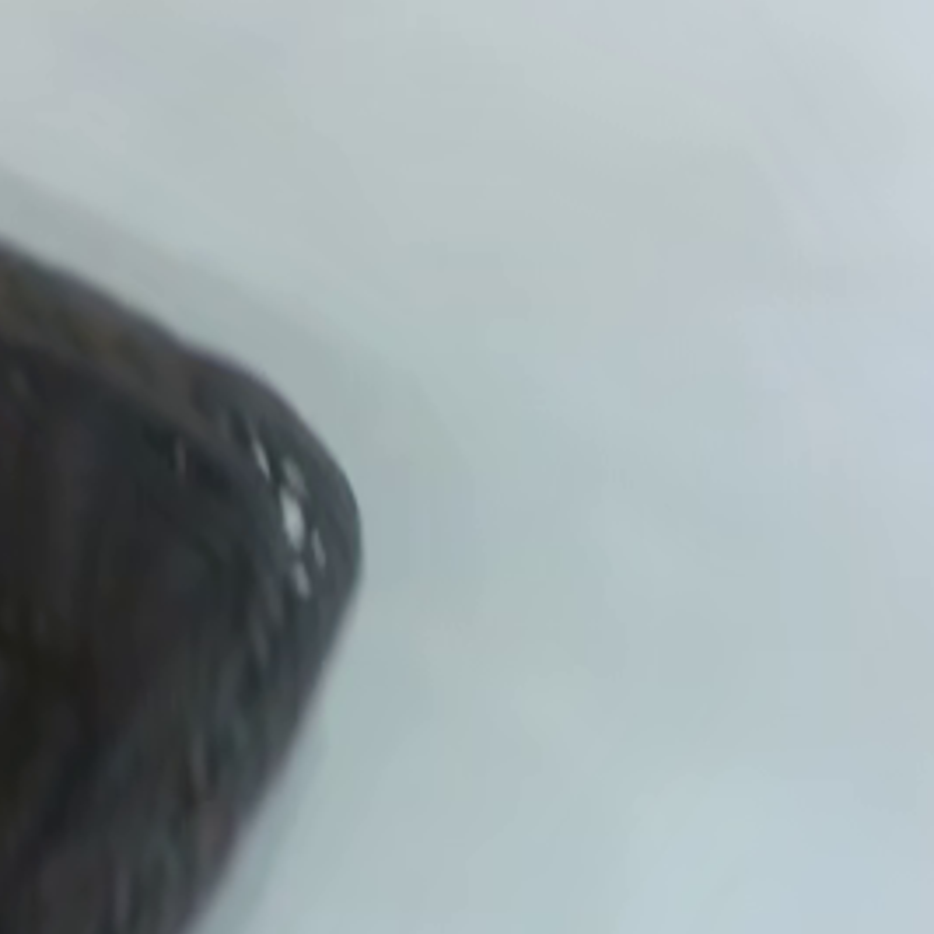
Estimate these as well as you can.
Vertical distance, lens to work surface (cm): 39.1
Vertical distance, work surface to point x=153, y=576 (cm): 6.8
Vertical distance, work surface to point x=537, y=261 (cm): 0.0
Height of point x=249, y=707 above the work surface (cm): 10.1
